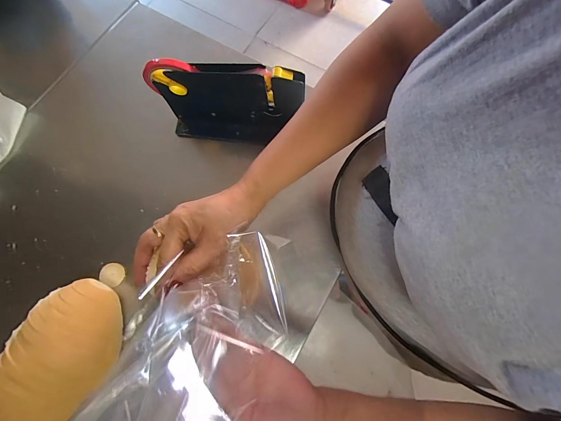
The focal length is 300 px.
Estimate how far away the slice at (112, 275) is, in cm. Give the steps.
Endpoints: (98, 275), (126, 275)
True size ≈ 4.1 cm
Size in the image = 126 - 98 = 28 px
Depth = focal length · true size / size in the image = 300 · 4.1 / 28 = 43.9 cm
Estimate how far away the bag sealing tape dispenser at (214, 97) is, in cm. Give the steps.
Endpoints: (144, 80), (305, 90)
True size ≈ 24.4 cm
Size in the image = √((305 - 144)² + (90 - 80)²) = 161 px
Depth = focal length · true size / size in the image = 300 · 24.4 / 161 = 45.5 cm
